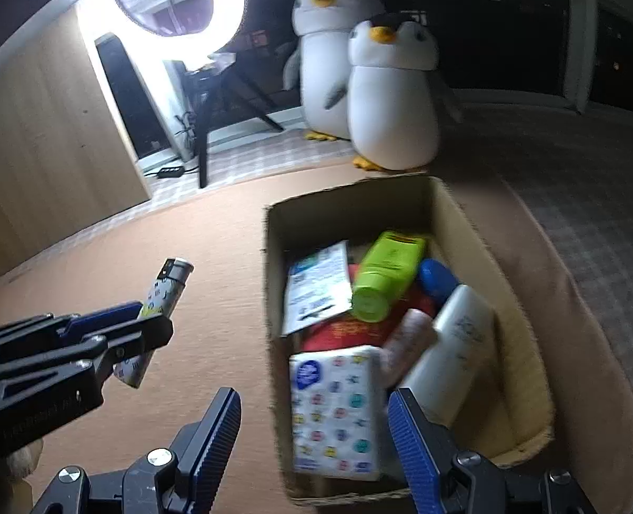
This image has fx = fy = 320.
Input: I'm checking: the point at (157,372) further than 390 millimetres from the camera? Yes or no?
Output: No
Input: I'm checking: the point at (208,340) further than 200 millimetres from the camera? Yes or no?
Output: Yes
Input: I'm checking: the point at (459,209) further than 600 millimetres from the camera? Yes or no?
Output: No
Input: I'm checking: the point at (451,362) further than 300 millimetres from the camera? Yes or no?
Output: No
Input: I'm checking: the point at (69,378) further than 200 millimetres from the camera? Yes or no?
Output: No
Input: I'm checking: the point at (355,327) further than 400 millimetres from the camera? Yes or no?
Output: No
